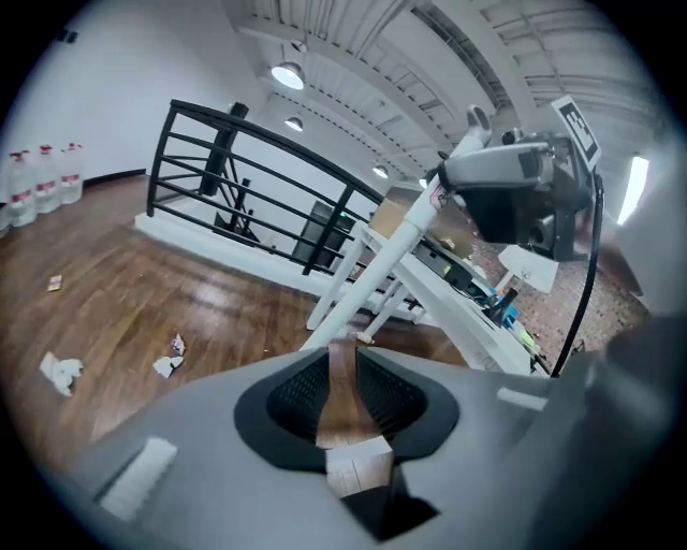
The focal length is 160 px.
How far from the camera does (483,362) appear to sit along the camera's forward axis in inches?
8.87

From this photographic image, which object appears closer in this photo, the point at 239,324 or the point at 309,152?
the point at 239,324

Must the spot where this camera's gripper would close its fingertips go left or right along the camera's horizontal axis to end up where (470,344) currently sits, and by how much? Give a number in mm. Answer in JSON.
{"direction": "right", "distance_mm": 244}

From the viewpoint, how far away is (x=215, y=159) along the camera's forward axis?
4.462 feet

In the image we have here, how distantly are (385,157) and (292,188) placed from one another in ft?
12.000

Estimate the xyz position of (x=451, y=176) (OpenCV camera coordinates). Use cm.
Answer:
(7.8, -6.7, 9.5)

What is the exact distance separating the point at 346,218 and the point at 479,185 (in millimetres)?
6985

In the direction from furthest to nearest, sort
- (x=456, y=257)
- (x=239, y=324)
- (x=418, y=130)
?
(x=418, y=130)
(x=239, y=324)
(x=456, y=257)

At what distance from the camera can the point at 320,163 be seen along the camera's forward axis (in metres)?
0.953

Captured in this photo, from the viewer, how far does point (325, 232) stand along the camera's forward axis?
1226mm

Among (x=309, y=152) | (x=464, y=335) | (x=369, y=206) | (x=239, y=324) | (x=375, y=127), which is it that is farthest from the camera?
(x=369, y=206)

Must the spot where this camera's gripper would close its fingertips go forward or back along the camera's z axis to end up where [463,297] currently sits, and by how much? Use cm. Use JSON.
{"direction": "forward", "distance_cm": 35.6}

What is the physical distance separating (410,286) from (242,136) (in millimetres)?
6473

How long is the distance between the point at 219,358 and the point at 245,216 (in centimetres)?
91.1

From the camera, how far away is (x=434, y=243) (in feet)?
2.207

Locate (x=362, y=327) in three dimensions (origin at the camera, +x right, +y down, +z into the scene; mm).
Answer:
(158, 508, 1376)

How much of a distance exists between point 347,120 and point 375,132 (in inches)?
32.17

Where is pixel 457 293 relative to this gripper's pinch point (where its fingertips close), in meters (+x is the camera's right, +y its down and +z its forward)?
(0.355, 0.024, 0.344)

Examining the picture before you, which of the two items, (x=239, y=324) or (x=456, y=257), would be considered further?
(x=239, y=324)

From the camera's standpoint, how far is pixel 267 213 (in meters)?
5.295

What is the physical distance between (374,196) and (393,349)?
1.283 metres

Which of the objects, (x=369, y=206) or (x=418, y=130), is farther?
(x=369, y=206)

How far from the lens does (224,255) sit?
3.503ft

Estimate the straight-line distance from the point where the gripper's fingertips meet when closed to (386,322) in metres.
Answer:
1.686

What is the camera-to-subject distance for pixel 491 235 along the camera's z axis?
143 mm

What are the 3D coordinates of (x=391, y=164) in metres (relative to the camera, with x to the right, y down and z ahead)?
(1.863, -4.165, 5.650)

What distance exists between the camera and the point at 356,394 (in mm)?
780
